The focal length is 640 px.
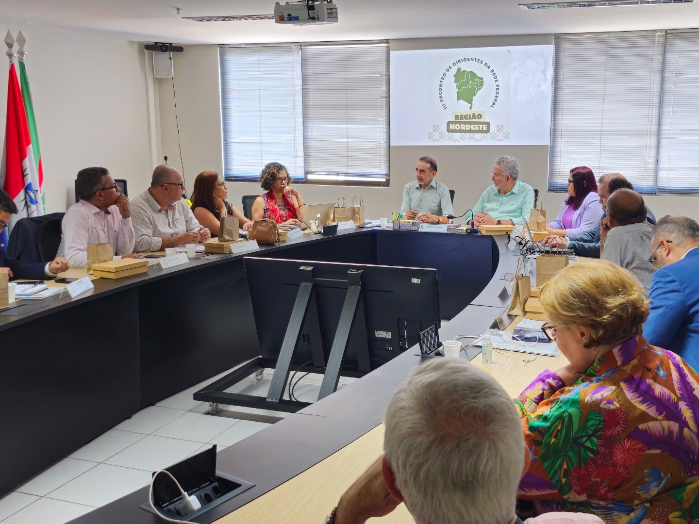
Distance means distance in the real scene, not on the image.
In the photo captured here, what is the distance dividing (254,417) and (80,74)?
4.86 metres

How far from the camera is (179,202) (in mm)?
4737

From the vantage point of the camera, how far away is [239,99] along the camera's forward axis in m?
7.94

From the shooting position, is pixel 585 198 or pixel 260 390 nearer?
pixel 260 390

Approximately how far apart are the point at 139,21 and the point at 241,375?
3.93 metres

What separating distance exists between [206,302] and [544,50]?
490cm

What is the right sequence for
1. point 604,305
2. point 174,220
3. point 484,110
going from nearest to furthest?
point 604,305, point 174,220, point 484,110

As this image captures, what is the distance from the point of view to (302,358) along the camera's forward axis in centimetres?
311

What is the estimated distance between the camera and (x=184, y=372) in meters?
3.79

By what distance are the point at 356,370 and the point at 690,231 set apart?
4.82 ft

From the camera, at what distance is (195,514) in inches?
51.0

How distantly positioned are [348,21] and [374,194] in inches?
87.0

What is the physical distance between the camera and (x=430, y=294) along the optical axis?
2558 mm

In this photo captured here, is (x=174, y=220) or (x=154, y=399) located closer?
(x=154, y=399)

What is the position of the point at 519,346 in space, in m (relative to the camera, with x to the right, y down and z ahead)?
(0.62, 0.31, 2.35)

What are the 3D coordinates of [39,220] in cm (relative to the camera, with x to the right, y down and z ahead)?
(-182, -24, 375)

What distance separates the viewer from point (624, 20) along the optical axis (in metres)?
5.97

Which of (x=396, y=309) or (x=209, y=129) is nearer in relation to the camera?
(x=396, y=309)

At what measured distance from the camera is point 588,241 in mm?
4486

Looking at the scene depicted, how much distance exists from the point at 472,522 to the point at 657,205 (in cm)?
682

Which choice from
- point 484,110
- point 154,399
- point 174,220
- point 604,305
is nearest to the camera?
point 604,305

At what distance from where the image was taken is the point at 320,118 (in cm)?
768

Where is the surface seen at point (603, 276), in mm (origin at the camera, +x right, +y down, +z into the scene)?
(543, 32, 1378)
